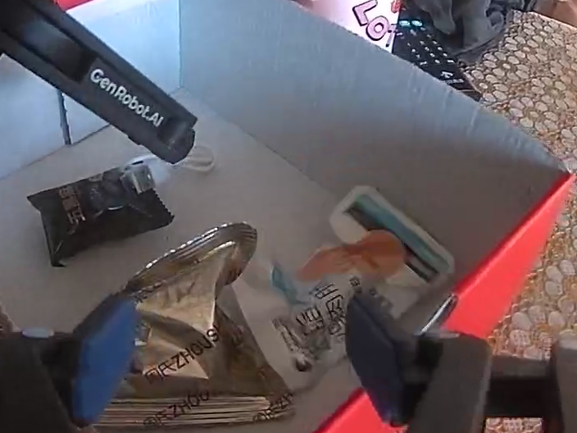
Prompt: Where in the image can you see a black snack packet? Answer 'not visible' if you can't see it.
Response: [102, 216]

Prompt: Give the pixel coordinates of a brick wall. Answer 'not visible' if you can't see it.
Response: not visible

